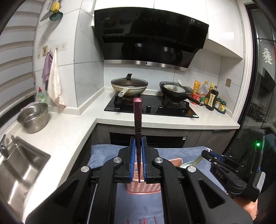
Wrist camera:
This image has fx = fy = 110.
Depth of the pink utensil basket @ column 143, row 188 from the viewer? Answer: around 0.292 m
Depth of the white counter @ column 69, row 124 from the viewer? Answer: around 0.569 m
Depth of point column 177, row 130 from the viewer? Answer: around 0.724 m
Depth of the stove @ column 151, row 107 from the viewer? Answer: around 0.882 m
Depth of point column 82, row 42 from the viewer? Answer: around 0.544 m
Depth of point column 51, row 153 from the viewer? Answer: around 0.347 m
